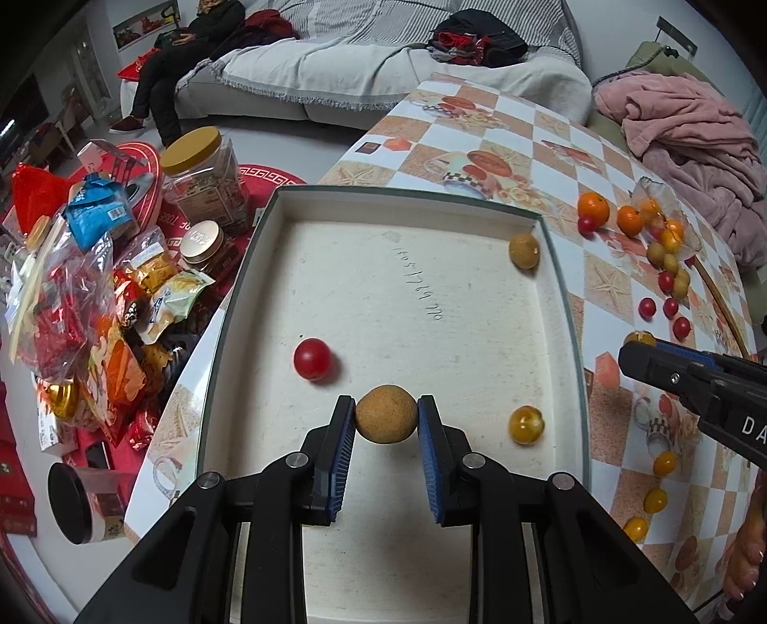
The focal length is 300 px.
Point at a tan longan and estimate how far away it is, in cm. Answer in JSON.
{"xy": [386, 420], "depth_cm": 10.6}
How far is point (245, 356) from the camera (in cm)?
16.8
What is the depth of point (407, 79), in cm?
67.3
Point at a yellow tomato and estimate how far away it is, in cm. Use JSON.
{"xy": [526, 424], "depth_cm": 14.6}
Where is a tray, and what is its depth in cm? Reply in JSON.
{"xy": [408, 196], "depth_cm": 20.1}
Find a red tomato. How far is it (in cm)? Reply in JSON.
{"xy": [312, 359], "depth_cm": 15.5}
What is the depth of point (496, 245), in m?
0.223
